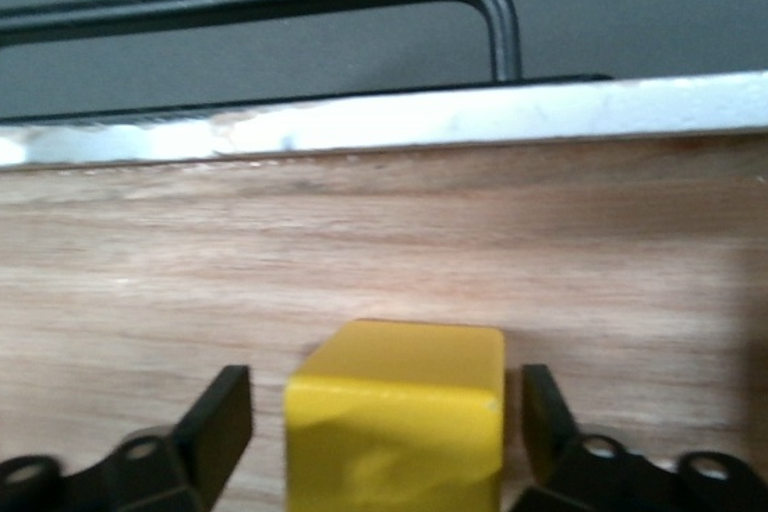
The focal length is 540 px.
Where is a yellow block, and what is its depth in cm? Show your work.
Pixel: (395, 422)
Endpoints: (286, 426), (503, 426)
Span in pixels = 503 - 286 = 217 px
True span ~ 5.0 cm
Distance = focal length * true span / span in pixels = 540 * 5.0 / 217 = 12.4 cm
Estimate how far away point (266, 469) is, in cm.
17.7
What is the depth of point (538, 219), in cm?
15.7
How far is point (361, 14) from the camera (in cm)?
26.6
